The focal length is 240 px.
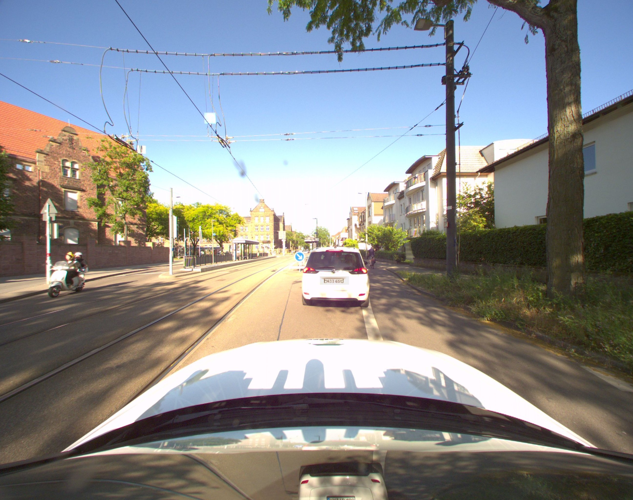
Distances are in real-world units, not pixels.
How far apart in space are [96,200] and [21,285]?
2464 centimetres

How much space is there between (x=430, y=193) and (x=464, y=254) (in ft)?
45.6

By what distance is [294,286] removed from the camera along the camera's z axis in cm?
1000

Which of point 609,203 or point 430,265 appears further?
point 430,265

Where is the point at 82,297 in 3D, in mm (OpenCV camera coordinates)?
(-8358, 1703, 8292)

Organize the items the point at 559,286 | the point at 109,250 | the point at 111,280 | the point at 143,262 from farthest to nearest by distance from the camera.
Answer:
the point at 143,262 → the point at 109,250 → the point at 111,280 → the point at 559,286

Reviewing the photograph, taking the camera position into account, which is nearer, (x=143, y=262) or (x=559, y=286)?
(x=559, y=286)

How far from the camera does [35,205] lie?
28.3m

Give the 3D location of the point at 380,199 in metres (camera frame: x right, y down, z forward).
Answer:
(12.57, -10.23, 50.10)

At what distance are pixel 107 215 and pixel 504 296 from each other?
41365 mm

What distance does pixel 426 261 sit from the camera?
17025 millimetres

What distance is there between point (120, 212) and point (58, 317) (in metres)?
32.2

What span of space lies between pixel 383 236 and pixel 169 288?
78.9 feet

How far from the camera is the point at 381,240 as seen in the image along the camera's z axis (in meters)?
30.2

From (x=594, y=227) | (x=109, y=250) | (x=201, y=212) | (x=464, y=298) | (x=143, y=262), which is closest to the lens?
(x=464, y=298)

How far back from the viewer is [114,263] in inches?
917

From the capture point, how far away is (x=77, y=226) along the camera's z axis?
31.0 meters

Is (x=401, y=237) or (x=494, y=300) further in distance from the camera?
(x=401, y=237)

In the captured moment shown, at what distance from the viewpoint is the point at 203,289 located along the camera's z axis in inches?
380

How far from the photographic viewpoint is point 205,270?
59.8ft

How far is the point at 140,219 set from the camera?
37983mm

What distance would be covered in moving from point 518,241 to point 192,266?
19547mm

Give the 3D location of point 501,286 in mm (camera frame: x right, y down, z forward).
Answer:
(4292, 881, 5634)
